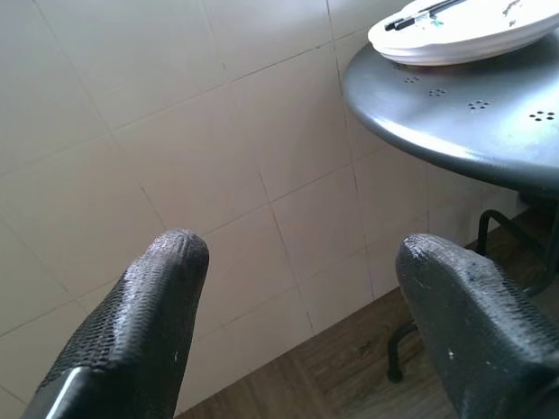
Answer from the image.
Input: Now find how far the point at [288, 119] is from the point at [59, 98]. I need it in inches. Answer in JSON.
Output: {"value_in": 14.1}
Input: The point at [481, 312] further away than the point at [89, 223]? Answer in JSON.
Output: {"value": false}
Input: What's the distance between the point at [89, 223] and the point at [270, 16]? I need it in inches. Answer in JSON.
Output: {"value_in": 17.3}
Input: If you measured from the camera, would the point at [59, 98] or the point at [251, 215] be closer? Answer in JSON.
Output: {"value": "point at [59, 98]"}
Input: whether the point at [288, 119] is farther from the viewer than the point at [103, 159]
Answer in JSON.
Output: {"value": true}
